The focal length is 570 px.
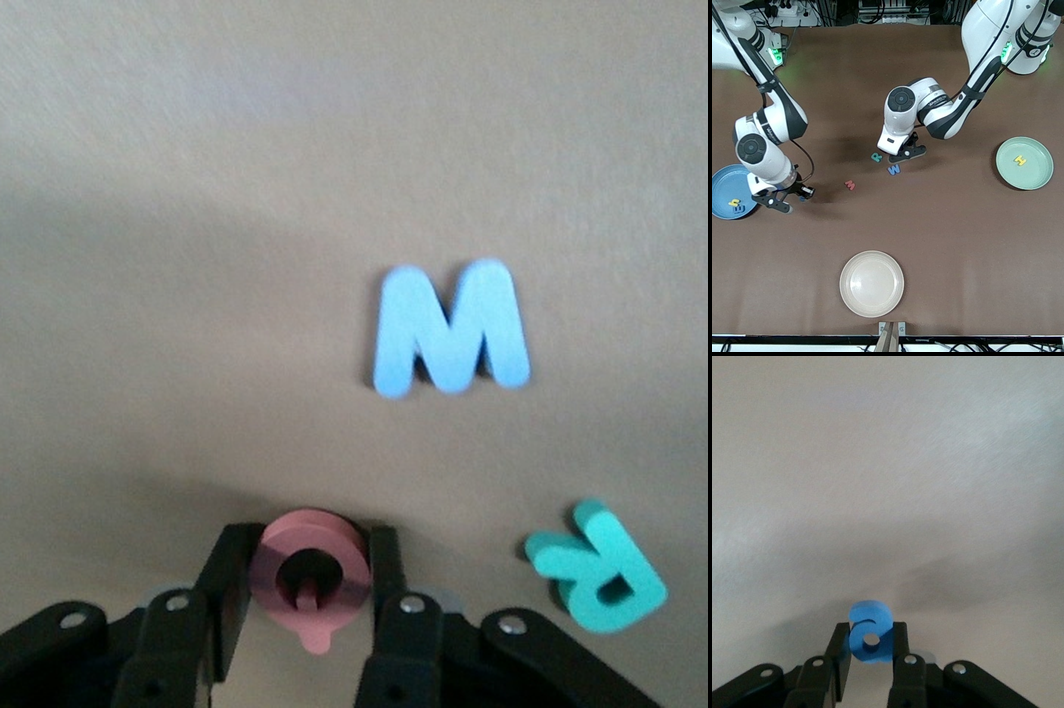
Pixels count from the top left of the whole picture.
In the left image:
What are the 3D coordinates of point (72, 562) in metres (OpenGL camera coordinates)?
(-0.079, -0.058, -0.157)

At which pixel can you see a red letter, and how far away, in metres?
(310,575), 0.158 metres

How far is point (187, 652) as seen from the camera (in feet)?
0.310

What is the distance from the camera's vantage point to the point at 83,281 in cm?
14.2

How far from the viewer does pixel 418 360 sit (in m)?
0.148

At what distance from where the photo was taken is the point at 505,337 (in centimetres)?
13.9

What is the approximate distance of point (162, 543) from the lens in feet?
0.512

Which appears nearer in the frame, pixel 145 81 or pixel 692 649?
pixel 145 81

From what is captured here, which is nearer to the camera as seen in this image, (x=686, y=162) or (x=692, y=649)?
(x=686, y=162)

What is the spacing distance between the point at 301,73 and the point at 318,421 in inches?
3.35

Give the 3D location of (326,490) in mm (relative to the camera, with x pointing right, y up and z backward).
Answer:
(-7, -37, -154)

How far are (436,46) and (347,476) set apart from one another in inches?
4.26

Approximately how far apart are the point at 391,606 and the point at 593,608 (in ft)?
0.228

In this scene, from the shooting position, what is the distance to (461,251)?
0.143 meters

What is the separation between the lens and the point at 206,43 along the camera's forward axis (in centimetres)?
13.2

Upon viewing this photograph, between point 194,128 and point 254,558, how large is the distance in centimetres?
10.9

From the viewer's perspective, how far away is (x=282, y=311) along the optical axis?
0.145m
